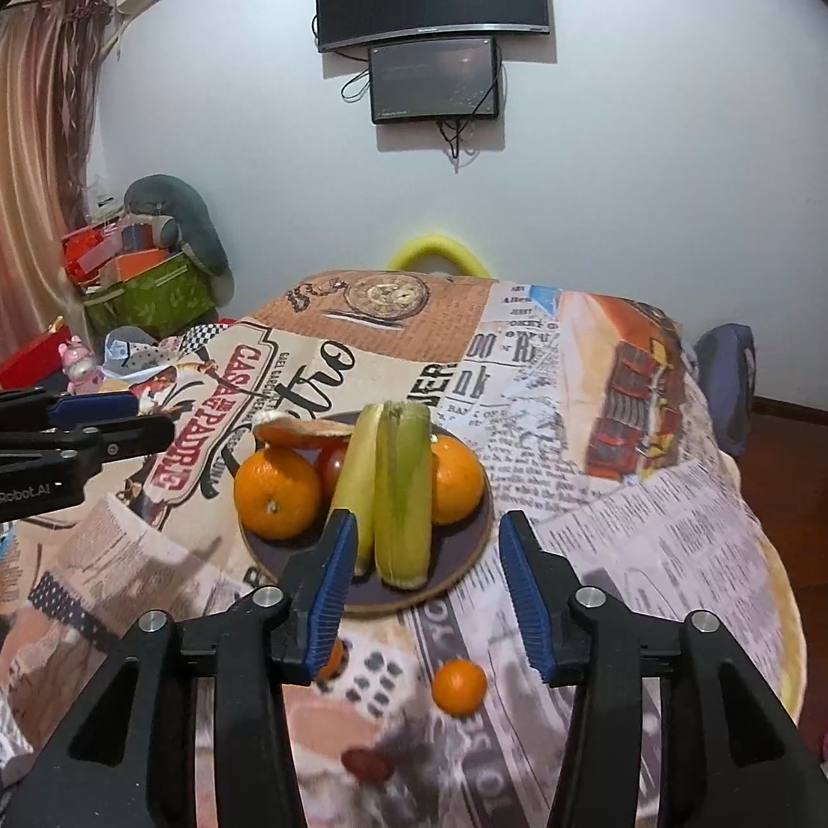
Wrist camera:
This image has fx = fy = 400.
Can you tell whether the green corn-like cob at (403,439) is broader than 45 millimeters? No
Length of the straight line joining the dark round plate at (460,543) and the tomato at (331,459)? 111 millimeters
closer to camera: the tomato at (331,459) or the green corn-like cob at (403,439)? The green corn-like cob
Give me the longest visible dimension of the green corn-like cob at (403,439). 113 millimeters
